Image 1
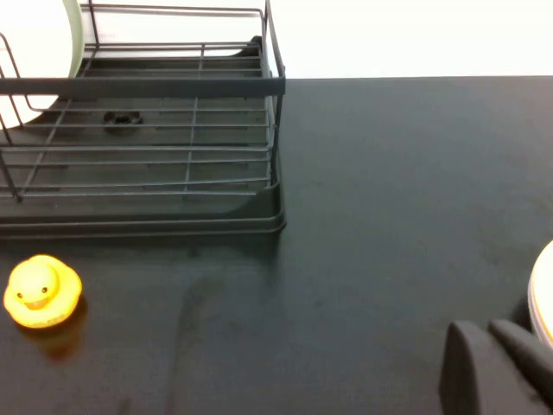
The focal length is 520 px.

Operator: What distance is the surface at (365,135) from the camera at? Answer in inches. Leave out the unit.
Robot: 22.1
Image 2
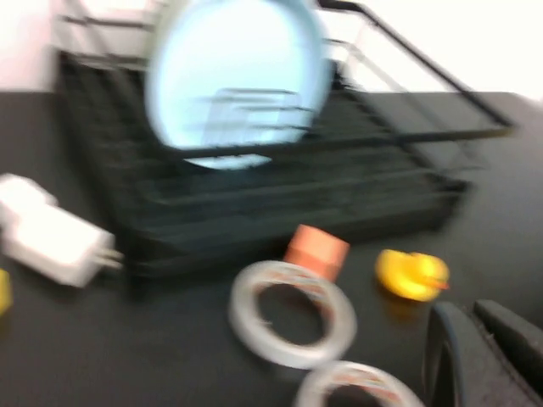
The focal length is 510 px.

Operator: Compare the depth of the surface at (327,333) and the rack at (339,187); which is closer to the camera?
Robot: surface at (327,333)
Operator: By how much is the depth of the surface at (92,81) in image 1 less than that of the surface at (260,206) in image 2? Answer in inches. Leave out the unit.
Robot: 8.5
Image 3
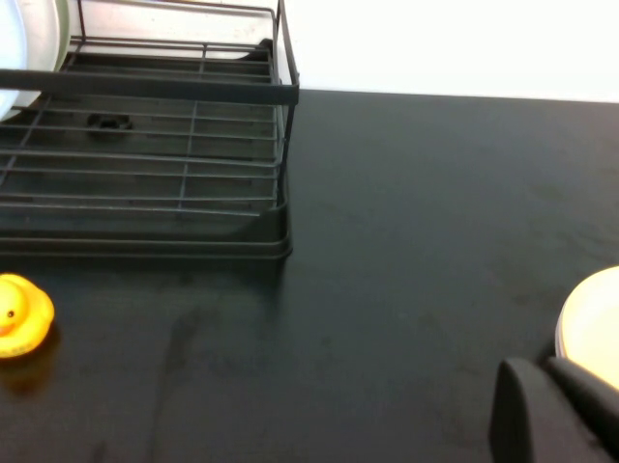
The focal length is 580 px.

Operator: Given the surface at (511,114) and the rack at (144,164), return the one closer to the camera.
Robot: rack at (144,164)
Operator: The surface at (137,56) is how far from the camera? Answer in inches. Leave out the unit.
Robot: 25.7
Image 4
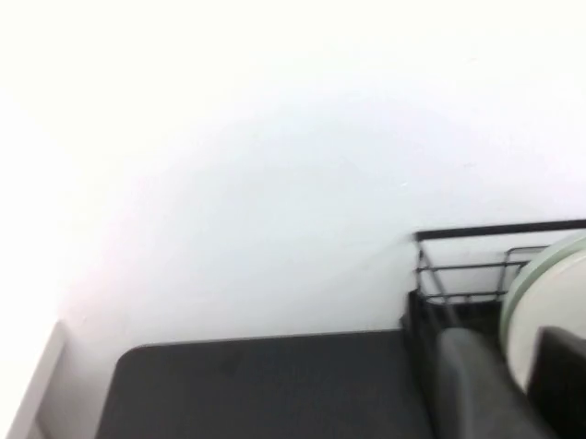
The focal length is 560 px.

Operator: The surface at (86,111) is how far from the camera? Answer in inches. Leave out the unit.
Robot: 21.9
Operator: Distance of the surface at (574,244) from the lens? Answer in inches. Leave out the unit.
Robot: 19.9
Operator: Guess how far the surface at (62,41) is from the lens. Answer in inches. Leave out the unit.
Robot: 20.6
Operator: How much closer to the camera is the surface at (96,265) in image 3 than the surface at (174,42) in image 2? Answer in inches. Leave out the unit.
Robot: 3.3
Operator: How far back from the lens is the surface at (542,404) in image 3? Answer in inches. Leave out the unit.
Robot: 3.7
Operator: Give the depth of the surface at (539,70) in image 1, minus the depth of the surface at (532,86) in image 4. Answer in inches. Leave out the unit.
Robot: 6.3
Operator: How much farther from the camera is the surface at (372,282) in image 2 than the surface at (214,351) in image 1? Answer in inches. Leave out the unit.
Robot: 6.9
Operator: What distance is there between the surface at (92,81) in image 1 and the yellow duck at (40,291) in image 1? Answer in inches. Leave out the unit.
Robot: 5.5
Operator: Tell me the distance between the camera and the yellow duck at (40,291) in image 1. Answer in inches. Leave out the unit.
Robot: 13.6
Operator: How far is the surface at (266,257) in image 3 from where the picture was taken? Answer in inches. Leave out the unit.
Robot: 17.0
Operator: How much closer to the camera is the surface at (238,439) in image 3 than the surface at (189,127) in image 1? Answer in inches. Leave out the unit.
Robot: 8.7
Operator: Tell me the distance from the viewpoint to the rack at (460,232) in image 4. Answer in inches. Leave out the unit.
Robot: 25.9
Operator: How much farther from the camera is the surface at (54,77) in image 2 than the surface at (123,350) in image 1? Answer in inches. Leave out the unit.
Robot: 10.8
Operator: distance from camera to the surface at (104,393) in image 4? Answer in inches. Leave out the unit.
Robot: 29.9
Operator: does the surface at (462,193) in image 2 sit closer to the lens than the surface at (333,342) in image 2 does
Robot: nope
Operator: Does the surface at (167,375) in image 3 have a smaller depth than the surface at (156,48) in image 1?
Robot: yep
